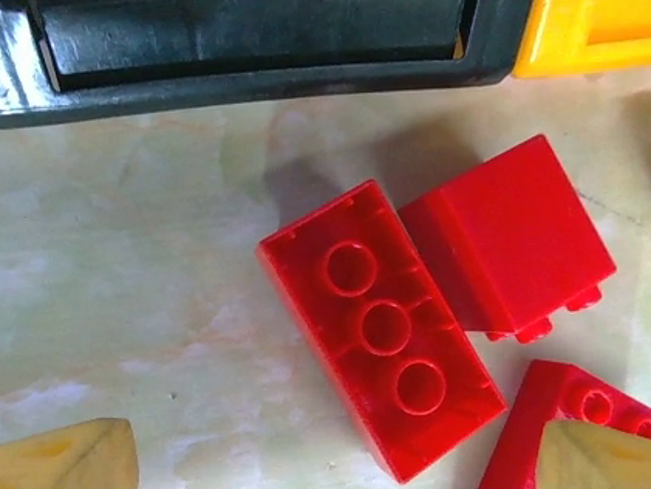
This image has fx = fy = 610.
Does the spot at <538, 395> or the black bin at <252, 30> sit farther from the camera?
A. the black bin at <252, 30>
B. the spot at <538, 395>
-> B. the spot at <538, 395>
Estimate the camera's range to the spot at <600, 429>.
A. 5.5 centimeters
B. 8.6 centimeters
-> B. 8.6 centimeters
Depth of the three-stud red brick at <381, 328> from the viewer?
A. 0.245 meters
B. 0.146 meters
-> B. 0.146 meters
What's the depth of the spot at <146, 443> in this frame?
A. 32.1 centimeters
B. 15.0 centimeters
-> B. 15.0 centimeters
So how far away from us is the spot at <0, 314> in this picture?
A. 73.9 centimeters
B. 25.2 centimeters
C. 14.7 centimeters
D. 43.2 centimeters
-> C. 14.7 centimeters
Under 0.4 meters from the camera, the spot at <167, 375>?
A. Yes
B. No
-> A. Yes
